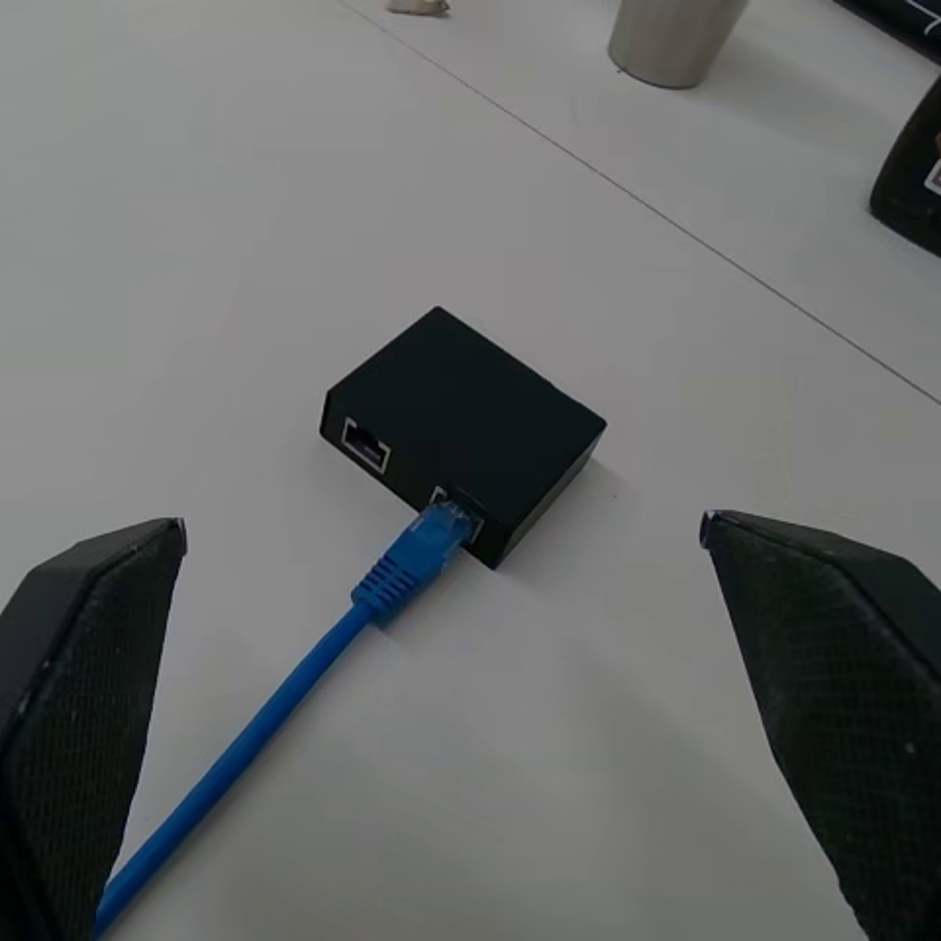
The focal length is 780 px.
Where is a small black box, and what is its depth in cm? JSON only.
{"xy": [442, 412], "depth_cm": 18.5}
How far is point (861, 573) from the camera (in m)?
0.07
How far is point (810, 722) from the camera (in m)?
0.08
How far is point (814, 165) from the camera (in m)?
0.33
